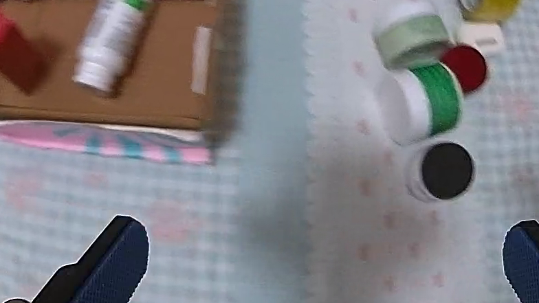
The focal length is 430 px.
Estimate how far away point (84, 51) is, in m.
0.356
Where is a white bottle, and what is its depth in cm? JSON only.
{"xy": [111, 36], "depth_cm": 36.7}
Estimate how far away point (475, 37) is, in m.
0.470
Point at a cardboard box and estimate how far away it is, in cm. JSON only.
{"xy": [168, 88], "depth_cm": 40.0}
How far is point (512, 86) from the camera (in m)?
0.469
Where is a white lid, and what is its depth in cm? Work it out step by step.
Position in the image: (401, 98)
Opposite edges: (395, 71), (413, 142)
Size in the image = √((413 - 395)² + (142 - 71)²) = 73 px
True size ≈ 6.9 cm
Distance = focal length · true size / size in the image = 430 · 6.9 / 73 = 40.6 cm
